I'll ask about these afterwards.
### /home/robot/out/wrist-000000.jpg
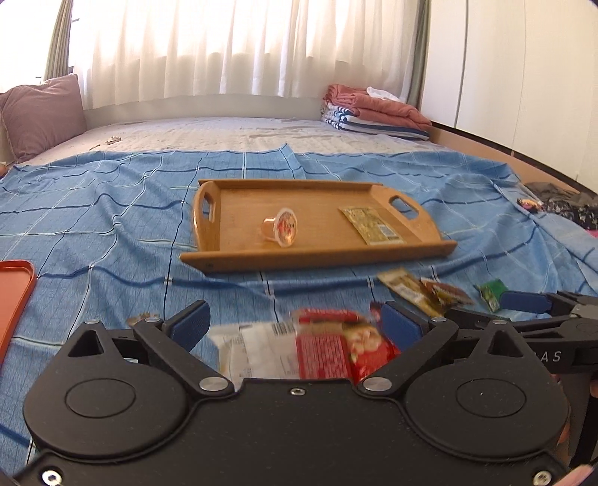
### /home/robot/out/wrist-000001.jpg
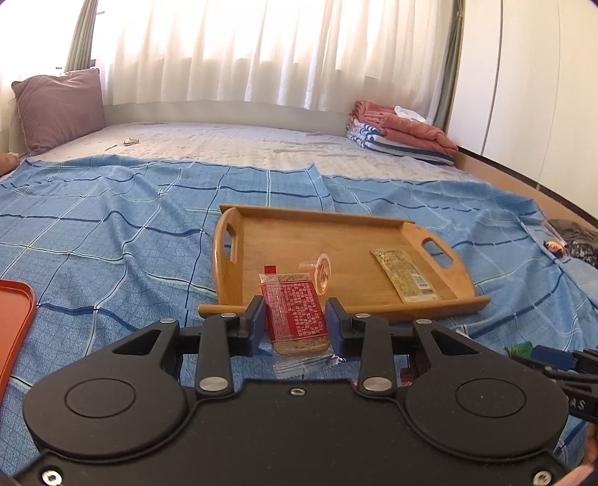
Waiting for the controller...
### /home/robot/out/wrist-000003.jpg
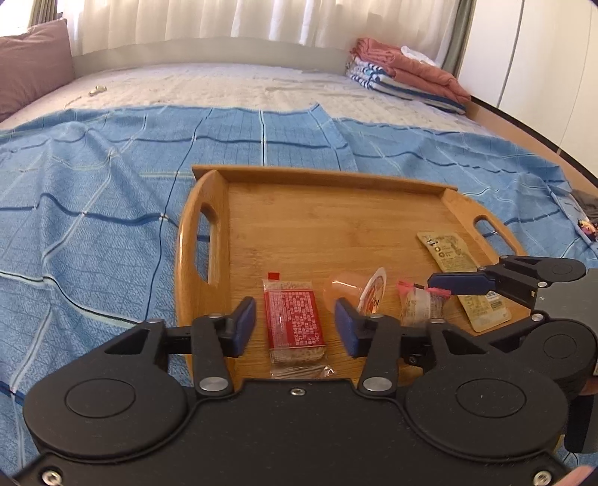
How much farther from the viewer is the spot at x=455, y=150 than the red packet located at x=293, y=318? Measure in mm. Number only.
419
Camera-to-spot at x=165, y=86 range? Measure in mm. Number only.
696
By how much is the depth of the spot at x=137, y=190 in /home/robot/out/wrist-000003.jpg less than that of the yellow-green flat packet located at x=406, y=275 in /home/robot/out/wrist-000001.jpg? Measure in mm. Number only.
119
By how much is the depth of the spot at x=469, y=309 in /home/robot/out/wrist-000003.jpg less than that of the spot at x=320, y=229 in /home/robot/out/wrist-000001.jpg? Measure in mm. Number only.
255
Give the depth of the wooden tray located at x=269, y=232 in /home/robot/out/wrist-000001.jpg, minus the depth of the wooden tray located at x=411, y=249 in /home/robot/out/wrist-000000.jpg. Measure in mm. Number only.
83
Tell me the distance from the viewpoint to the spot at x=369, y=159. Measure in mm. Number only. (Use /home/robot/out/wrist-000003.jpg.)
429
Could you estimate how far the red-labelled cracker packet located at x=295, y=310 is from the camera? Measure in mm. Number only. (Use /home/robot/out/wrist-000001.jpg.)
155
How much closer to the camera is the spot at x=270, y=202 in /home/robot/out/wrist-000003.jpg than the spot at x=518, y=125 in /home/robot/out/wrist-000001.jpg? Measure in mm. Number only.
640
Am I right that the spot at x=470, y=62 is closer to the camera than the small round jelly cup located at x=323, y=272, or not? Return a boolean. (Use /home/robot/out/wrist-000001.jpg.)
False
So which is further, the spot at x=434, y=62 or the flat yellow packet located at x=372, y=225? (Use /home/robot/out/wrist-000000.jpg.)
spot at x=434, y=62
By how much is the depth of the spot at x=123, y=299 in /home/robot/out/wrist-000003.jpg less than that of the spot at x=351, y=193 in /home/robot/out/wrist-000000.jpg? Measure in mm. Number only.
371
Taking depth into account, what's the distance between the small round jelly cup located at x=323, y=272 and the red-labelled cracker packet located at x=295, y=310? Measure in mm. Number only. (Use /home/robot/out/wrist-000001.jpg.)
164
